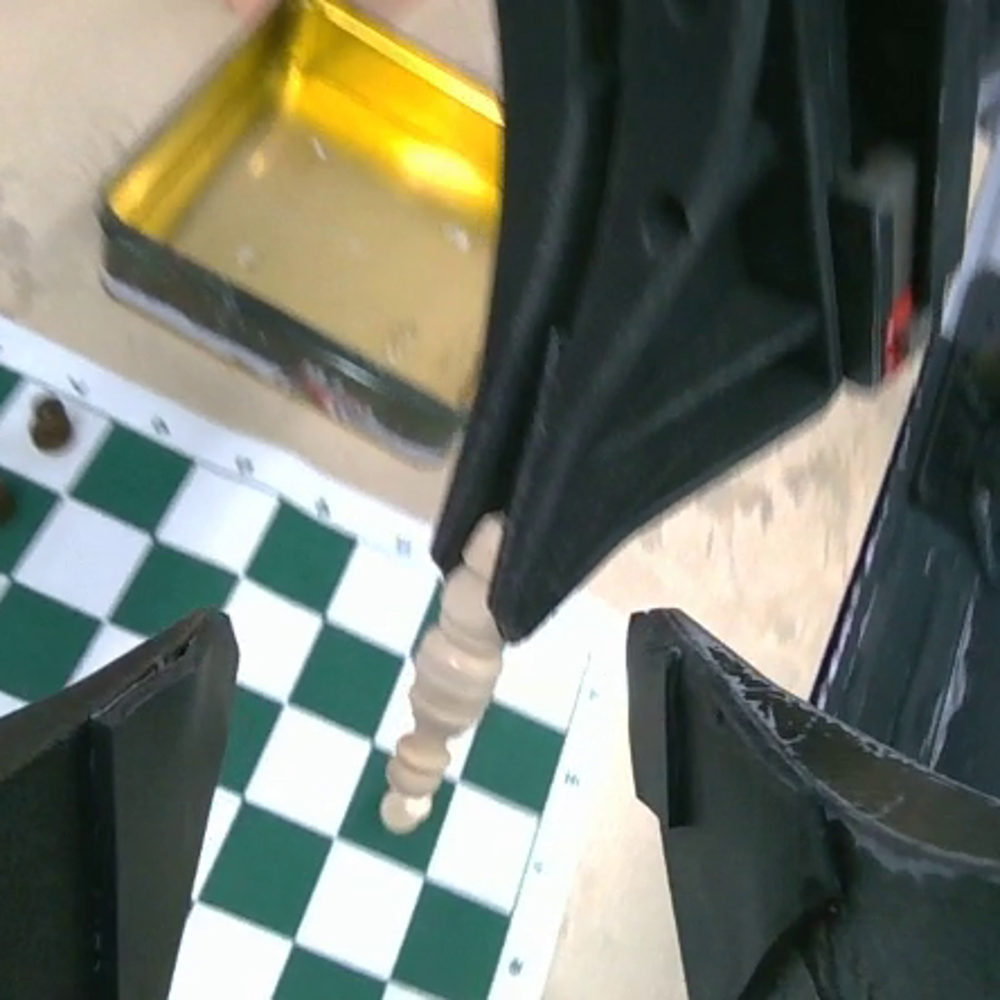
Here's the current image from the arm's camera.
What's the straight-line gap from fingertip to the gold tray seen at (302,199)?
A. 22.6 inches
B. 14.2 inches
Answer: B
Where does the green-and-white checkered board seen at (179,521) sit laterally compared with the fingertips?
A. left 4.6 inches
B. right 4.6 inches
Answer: A
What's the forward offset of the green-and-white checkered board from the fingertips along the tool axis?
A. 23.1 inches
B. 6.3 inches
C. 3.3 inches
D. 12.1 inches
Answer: B
